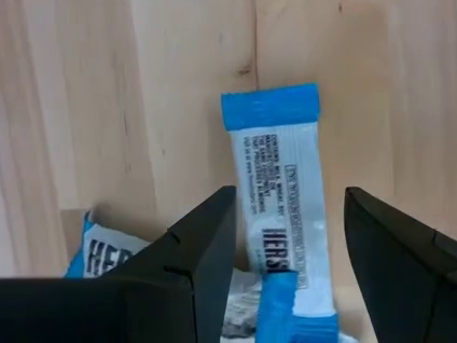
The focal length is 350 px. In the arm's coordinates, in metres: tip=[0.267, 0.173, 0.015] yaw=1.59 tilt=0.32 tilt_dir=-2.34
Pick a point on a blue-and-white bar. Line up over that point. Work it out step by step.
Blue-and-white bar: pixel (278, 197)
Going straight down, the gripper lands at: (303, 196)
Error right in the picture ≈ -0.009 m
Error up in the picture ≈ 0.000 m
Picture right, in the arm's axes = (cos(yaw), sin(yaw)) = (cos(1.59), sin(1.59)) = (-0.019, 1.000)
Picture up, in the arm's axes = (-sin(yaw), cos(yaw)) = (-1.000, -0.019)
Move = error right × picture right + error up × picture up = -0.009 × (-0.019, 1.000) + 0.000 × (-1.000, -0.019) = (0.000, -0.009) m
Target = tip + move = (0.267, 0.173) + (0.000, -0.009) = (0.267, 0.164) m
Length of the move = √(0.000² + (-0.009)²) = 0.009 m
Lined up to begin with (within 0.02 m)? 0.009 < 0.02, so yes
